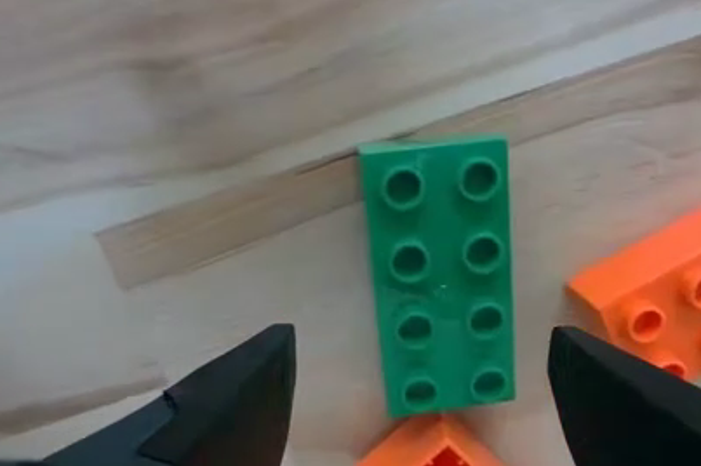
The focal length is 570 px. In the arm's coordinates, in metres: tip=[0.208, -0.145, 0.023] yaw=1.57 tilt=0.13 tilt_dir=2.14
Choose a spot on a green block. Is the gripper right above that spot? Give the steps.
Green block: at (442, 272)
Going straight down, the gripper lands at: (414, 310)
Error right in the image ≈ 0.007 m
Error up in the image ≈ 0.009 m
Image right, in the arm's axes = (cos(yaw), sin(yaw)) = (cos(1.57), sin(1.57)) = (0.001, 1.000)
Image up, in the arm's axes = (-sin(yaw), cos(yaw)) = (-1.000, 0.001)
Move = error right * image right + error up * image up = 0.007 * (0.001, 1.000) + 0.009 * (-1.000, 0.001) = (-0.009, 0.007) m
Target = tip + move = (0.208, -0.145) + (-0.009, 0.007) = (0.199, -0.138) m
Length of the move = sqrt((-0.009)^2 + 0.007^2) = 0.011 m
Lined up (within 0.02 m)? 0.011 < 0.02, so yes
